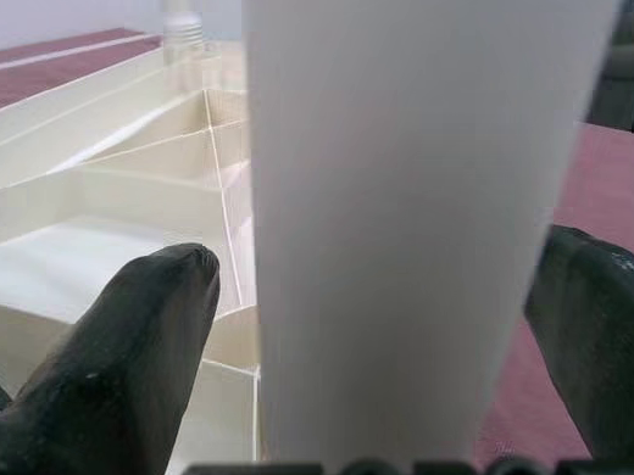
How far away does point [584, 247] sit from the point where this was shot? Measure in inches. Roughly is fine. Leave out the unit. 3
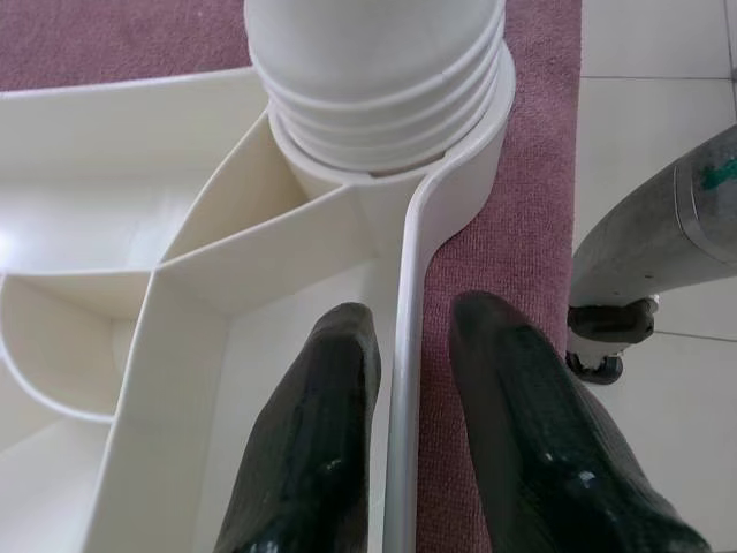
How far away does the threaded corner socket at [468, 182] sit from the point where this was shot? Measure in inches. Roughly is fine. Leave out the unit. 5
